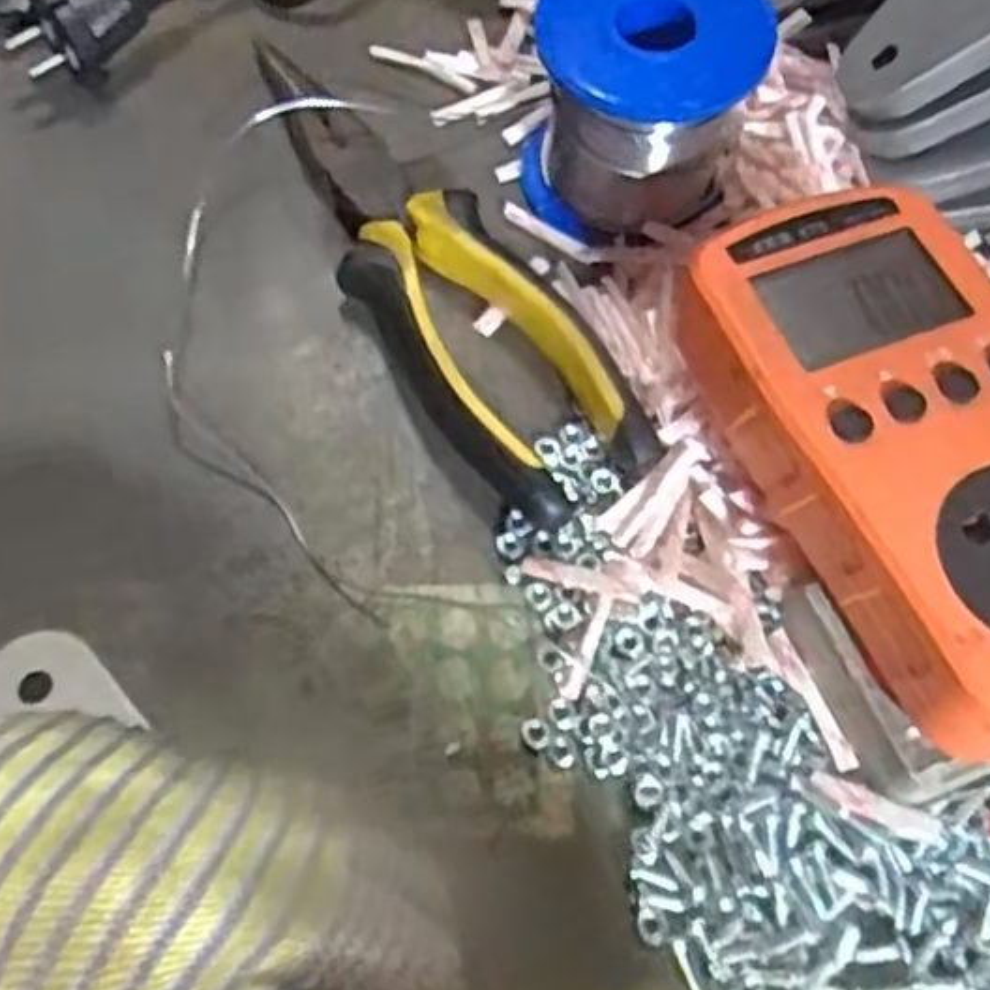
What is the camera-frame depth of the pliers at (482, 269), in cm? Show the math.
Edges: (283, 54), (626, 480)
Physical size parallel to the image plane ≈ 15.2 cm
Size in the image = √((626 − 283)² + (480 − 54)²) = 547 px
Focal length ≈ 1130 px
Depth = focal length × physical size ÷ size in the image = 1130 × 15.2 ÷ 547 = 31.4 cm
